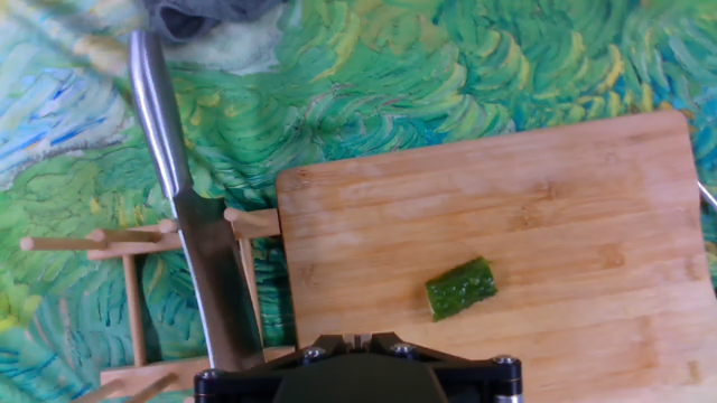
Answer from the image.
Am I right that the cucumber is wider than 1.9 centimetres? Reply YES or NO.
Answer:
YES
